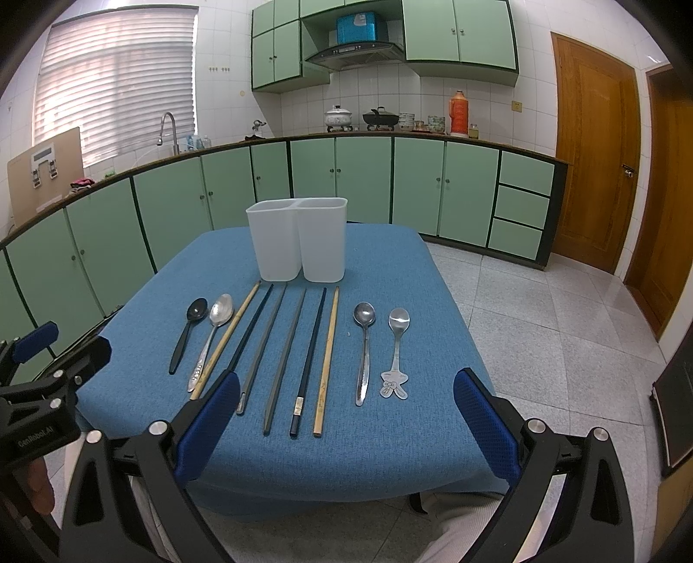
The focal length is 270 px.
[request] distance camera the slim steel spoon seen at x=364, y=351
Measure in m.
[reply] 0.28 meters
[request] distance camera the rabbit-shaped handle seen at x=396, y=351
Measure in m.
[reply] 0.29 meters
[request] distance camera the surface at x=364, y=414
Measure in m.
[reply] 0.23 meters
[request] distance camera the surface at x=406, y=206
Measure in m.
[reply] 1.83 meters
[request] distance camera the surface at x=398, y=153
Measure in m.
[reply] 1.64 meters
[request] distance camera the surface at x=375, y=125
Measure in m.
[reply] 1.83 meters
[request] Given 1 meter, is the surface at x=464, y=291 nearer the camera than that? Reply YES or NO.
[reply] NO
